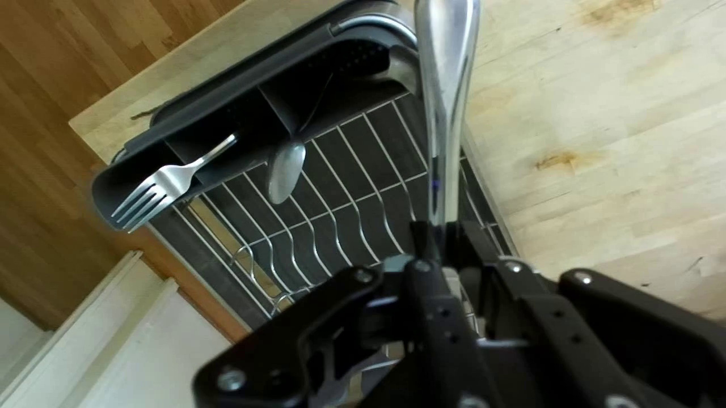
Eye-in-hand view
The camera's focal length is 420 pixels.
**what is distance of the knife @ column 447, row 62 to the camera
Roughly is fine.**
148 millimetres

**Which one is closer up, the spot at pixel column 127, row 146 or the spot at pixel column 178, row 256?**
the spot at pixel column 127, row 146

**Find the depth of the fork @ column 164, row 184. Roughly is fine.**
336 millimetres

